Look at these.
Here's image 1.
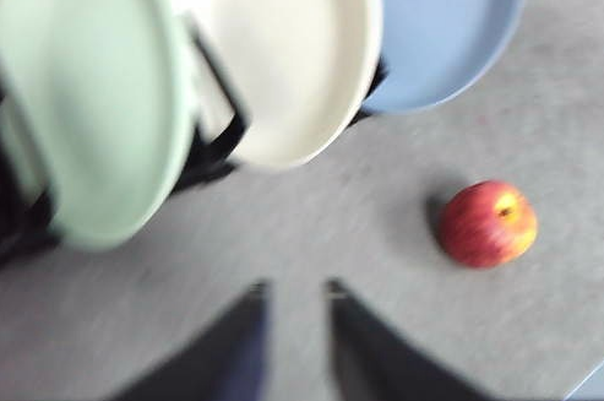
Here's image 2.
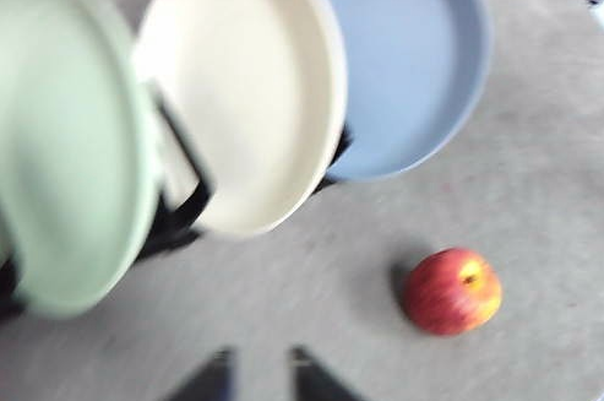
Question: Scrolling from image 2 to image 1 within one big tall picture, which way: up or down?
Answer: down

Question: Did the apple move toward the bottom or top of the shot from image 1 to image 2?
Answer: bottom

